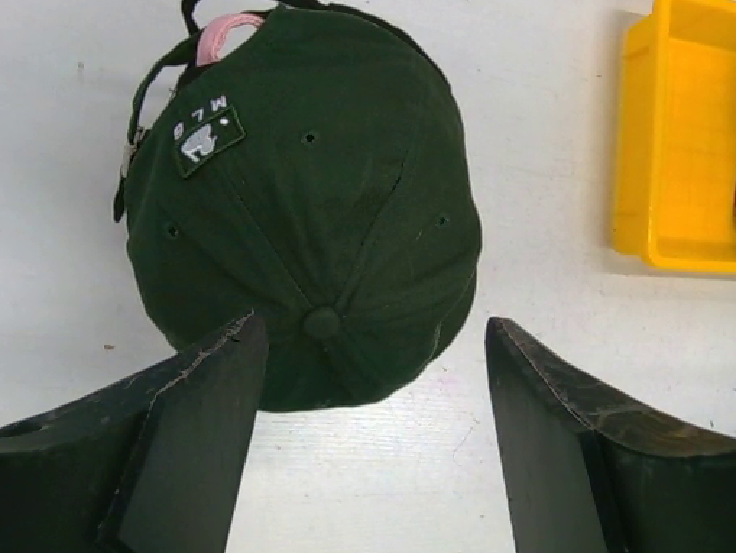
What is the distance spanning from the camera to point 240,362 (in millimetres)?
129

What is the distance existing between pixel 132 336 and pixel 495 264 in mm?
304

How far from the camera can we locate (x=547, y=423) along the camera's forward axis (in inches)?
3.45

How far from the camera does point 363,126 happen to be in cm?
23.1

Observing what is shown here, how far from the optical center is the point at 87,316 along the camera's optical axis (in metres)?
0.421

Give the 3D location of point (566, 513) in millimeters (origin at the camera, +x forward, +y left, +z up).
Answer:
(79, -28, -33)

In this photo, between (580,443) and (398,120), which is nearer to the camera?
(580,443)

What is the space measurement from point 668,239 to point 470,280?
15.19 inches

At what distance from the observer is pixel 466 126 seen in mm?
493

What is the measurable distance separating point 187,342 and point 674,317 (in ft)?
1.631

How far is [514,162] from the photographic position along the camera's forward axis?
0.506 meters

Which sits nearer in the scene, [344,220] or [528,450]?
[528,450]

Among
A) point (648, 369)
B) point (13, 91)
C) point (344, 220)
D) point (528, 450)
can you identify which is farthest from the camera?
point (648, 369)

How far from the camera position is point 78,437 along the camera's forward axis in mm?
71

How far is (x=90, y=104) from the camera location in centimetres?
41.6

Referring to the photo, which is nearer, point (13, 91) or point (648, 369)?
point (13, 91)

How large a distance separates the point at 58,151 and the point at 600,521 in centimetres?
44.3

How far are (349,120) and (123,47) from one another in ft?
0.912

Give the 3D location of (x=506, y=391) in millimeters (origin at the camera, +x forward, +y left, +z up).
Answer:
(122, -30, -25)

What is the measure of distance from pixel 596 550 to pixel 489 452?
46.7 cm

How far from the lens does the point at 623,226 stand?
51.5 centimetres

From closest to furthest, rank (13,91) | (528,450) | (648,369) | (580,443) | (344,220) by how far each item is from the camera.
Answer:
1. (580,443)
2. (528,450)
3. (344,220)
4. (13,91)
5. (648,369)

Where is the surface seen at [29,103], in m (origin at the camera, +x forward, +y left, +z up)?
(0.406, 0.239, 0.122)
